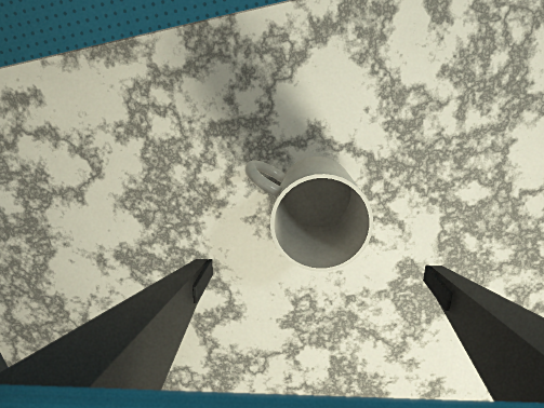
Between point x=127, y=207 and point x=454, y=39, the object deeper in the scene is point x=127, y=207.
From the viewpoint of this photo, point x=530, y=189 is 34.6 cm away.
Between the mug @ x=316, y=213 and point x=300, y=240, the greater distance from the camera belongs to the mug @ x=316, y=213.
